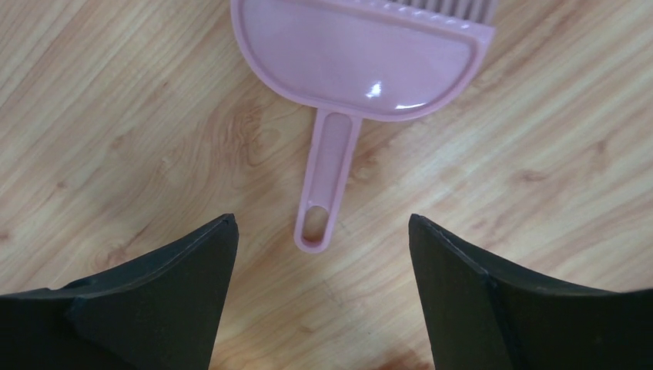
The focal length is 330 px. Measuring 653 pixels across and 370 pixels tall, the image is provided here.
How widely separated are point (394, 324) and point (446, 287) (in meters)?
0.123

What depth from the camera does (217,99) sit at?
6.63 inches

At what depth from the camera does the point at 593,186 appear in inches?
7.07

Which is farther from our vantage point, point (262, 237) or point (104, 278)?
point (262, 237)

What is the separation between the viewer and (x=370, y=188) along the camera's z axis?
0.182 metres

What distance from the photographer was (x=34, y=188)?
0.184m

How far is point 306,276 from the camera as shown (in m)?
0.199

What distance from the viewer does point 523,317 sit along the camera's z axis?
0.062 m

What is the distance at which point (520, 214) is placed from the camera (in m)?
0.185

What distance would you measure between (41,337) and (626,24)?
236 mm

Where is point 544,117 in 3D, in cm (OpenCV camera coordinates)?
(11.4, -3.4, 16.9)

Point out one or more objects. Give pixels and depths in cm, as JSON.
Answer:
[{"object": "brush", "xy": [362, 62], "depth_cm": 15.9}]

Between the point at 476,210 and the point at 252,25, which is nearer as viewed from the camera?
the point at 252,25

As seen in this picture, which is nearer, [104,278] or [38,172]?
[104,278]

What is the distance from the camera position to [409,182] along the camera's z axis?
0.592 feet

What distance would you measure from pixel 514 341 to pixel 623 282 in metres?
0.197

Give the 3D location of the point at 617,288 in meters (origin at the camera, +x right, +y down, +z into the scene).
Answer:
(0.179, 0.064, 0.199)

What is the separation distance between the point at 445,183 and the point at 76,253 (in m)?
0.220
